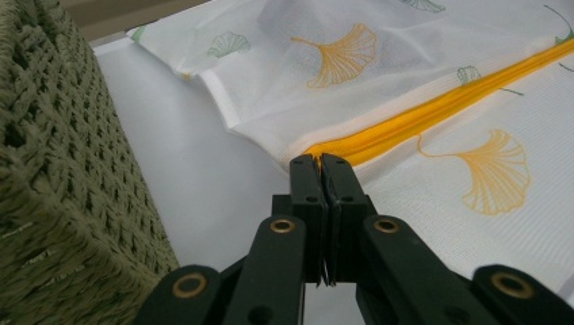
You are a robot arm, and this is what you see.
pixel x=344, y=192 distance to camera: 8.3cm
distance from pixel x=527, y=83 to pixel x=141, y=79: 35.4cm
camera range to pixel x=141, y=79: 30.9cm
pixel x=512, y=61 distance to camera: 23.6cm
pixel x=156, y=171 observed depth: 21.3cm
